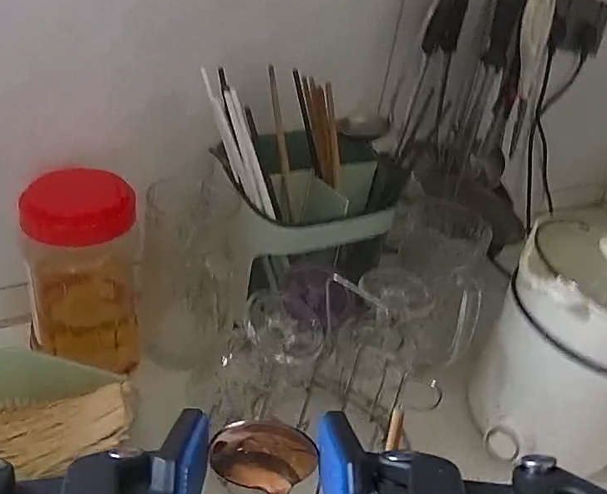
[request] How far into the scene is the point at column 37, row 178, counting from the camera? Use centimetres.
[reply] 49.2 cm from the camera.
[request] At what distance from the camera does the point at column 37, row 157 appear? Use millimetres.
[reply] The depth is 483 mm.
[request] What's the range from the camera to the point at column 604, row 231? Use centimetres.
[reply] It's 50.9 cm away.
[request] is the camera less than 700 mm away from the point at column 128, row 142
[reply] Yes
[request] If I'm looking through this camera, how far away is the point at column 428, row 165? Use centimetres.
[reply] About 66.9 cm from the camera.
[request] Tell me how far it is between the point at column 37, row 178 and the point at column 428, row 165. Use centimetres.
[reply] Roughly 40.2 cm in a straight line.
